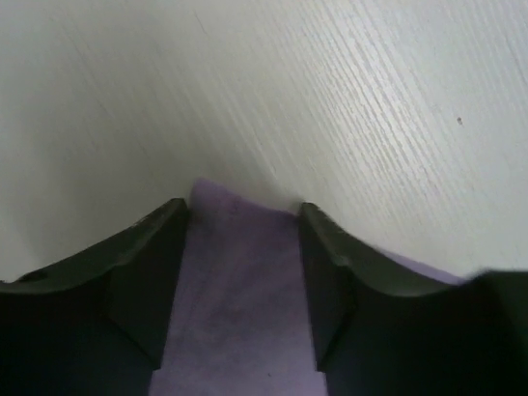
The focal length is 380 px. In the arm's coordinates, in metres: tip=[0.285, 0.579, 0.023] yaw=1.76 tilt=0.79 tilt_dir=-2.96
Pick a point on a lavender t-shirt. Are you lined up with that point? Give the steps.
Lavender t-shirt: at (237, 290)
Spot straight below the gripper: (241, 211)
Offset right in the image ~ -0.001 m
Offset up in the image ~ -0.033 m
Image right, in the arm's axes = (cos(yaw), sin(yaw)) = (cos(1.76), sin(1.76)) = (-0.188, 0.982)
Image up, in the arm's axes = (-sin(yaw), cos(yaw)) = (-0.982, -0.188)
Move = offset right * image right + offset up * image up = -0.001 * (-0.188, 0.982) + (-0.033) * (-0.982, -0.188) = (0.033, 0.005) m
Target = tip + move = (0.285, 0.579) + (0.033, 0.005) = (0.318, 0.584) m
Distance to move = sqrt(0.033**2 + 0.005**2) = 0.033 m
Lined up (within 0.02 m)? 0.033 >= 0.02, so no
